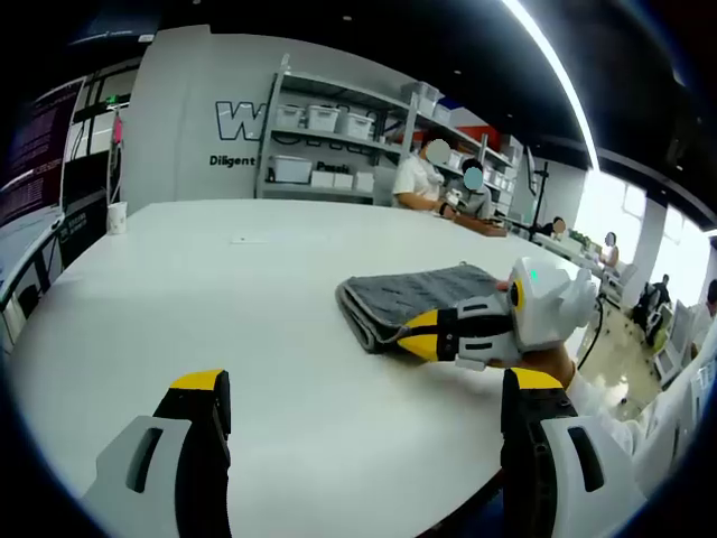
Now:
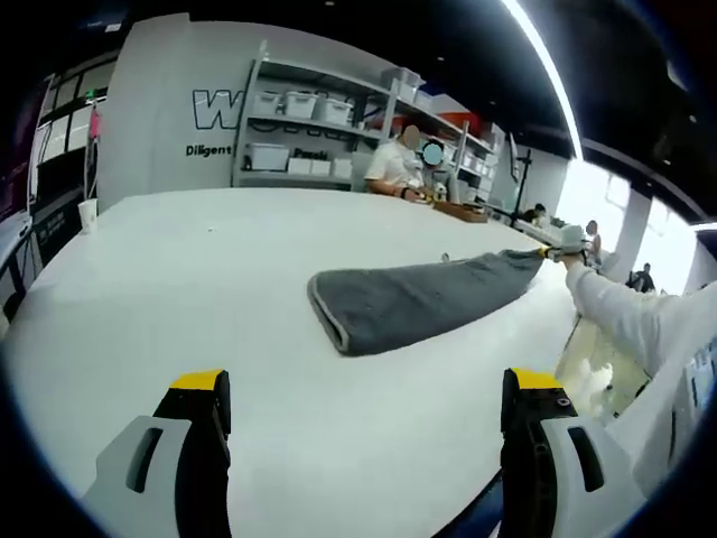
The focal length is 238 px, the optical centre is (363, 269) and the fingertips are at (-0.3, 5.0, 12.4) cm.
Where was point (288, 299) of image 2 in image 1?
[313, 305]
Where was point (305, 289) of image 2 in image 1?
[333, 294]
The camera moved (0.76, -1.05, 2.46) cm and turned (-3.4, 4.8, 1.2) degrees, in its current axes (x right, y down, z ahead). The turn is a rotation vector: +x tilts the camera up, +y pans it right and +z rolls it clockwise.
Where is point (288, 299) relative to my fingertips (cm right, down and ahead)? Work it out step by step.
Match in image 1: (313, 305)
Lens distortion: small
Without the rotation = (313, 305) rotated by (3.4, -4.8, -1.2) degrees = (293, 293)
Disparity in y = 293 - 299 = -6 px, too small to triangulate
Depth ~ 30.6 cm
Right of the camera ~ -10.0 cm
Down from the camera ~ 4.0 cm
From the fingertips = (right, down, depth) - fingertips = (-10.0, 4.0, 30.6) - (-0.3, 5.0, 12.4) = (-9.7, -1.0, 18.2) cm
Between the fingers? no
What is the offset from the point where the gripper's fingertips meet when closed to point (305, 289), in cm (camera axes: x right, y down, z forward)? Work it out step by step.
Match in image 1: (333, 294)
Lens distortion: small
Without the rotation = (333, 294) rotated by (3.4, -4.8, -1.2) degrees = (313, 281)
Disparity in x = 313 - 305 = 8 px, too small to triangulate
Depth ~ 33.5 cm
Right of the camera ~ -8.4 cm
Down from the camera ~ 2.9 cm
From the fingertips = (right, down, depth) - fingertips = (-8.4, 2.9, 33.5) - (-0.3, 5.0, 12.4) = (-8.1, -2.1, 21.1) cm
Between the fingers? no
